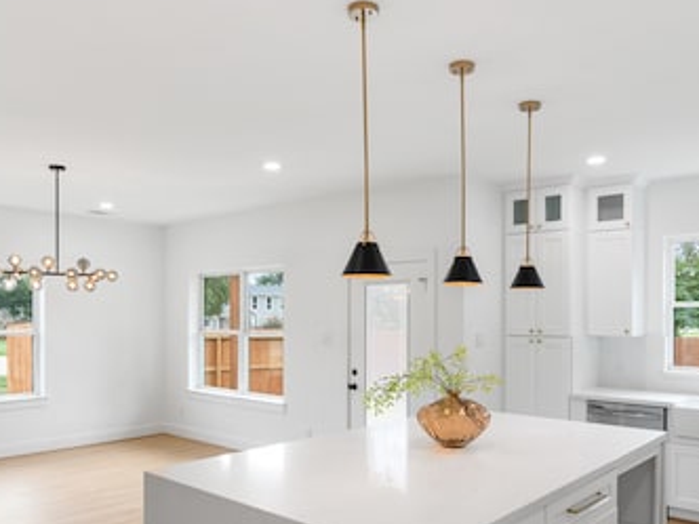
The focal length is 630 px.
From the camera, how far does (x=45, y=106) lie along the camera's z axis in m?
3.58

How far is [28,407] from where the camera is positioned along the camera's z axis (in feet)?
22.6

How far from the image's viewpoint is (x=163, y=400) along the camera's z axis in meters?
8.06

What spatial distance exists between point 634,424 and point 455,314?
62.1 inches

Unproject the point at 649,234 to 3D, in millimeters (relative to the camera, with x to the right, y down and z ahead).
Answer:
(2529, -219, 5246)

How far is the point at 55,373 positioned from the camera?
713 cm

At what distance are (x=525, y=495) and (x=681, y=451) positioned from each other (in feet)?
9.76

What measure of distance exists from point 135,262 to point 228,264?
4.62 ft

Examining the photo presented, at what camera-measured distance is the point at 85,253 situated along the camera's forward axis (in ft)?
24.5

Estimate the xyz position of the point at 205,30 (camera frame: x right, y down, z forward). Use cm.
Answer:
(-57, -91, 264)

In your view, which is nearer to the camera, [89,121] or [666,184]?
[89,121]

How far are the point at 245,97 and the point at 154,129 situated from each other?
2.86 feet

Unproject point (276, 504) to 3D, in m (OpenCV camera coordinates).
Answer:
(-0.23, 0.79, 2.00)

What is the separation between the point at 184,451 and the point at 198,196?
2.80 m

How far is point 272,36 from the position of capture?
8.77ft

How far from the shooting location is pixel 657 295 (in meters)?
5.16

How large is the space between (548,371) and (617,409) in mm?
605

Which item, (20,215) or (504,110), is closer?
(504,110)

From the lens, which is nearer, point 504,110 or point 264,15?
point 264,15

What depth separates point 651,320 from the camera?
5176 millimetres

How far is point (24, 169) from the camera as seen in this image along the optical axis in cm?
507

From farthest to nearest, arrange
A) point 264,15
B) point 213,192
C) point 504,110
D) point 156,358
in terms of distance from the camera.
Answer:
point 156,358
point 213,192
point 504,110
point 264,15

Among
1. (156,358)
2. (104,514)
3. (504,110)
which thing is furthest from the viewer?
(156,358)
